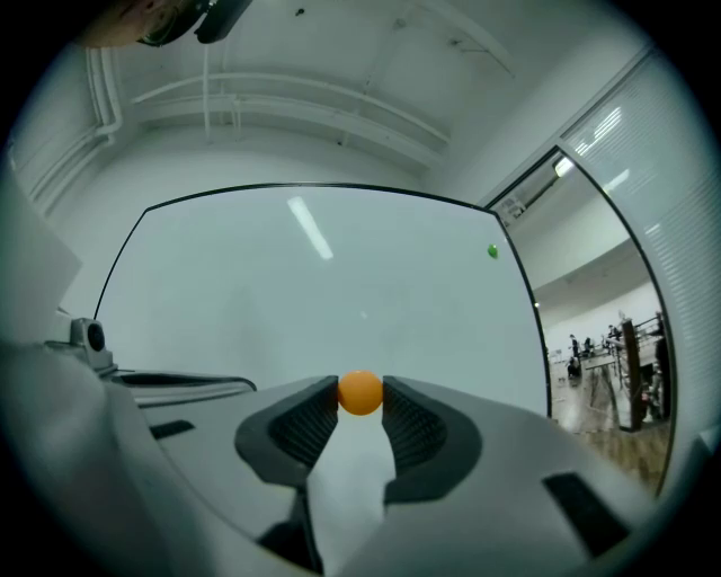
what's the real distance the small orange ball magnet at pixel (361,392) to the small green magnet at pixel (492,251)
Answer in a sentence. They're about 42.2 cm apart.
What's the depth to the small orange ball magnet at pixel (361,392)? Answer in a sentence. It's 10.2 cm away.
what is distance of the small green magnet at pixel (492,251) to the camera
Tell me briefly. About 34.1 cm from the camera.
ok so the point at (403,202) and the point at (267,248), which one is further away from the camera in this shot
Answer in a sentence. My answer is the point at (403,202).
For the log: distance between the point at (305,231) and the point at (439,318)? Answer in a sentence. I'd say 28.6 cm.
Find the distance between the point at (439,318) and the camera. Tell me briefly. 26.3 cm from the camera.
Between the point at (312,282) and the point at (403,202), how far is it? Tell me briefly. Around 28.8 cm, point to point.
